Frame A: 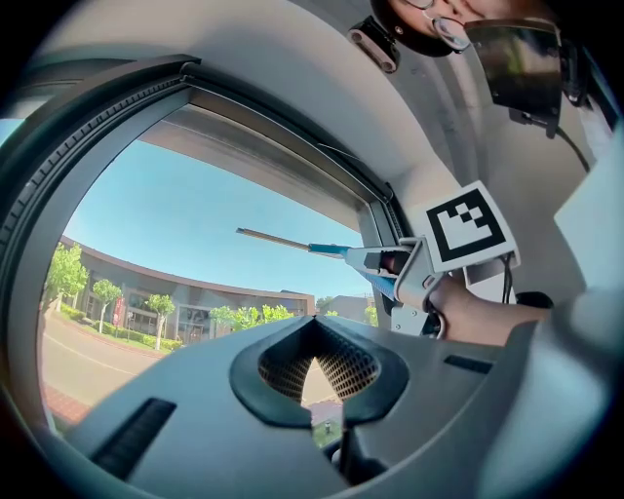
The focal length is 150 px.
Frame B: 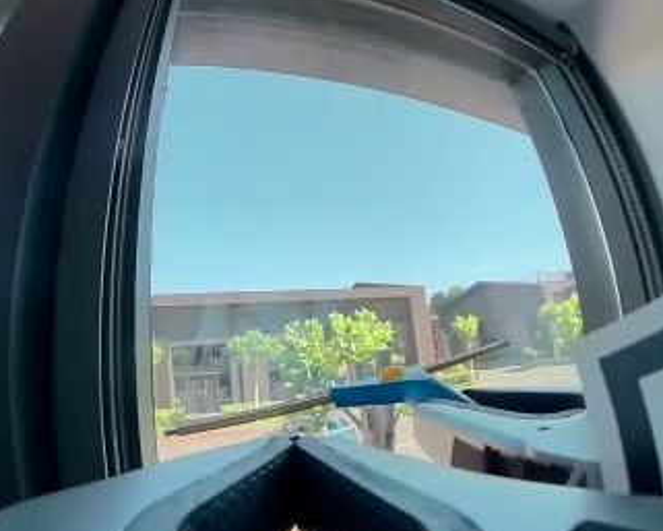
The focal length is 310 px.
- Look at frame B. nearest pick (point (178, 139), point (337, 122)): point (178, 139)
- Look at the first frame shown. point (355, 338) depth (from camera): 7.1 centimeters
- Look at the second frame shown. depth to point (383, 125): 58.0 centimeters
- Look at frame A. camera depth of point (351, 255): 19.6 centimeters
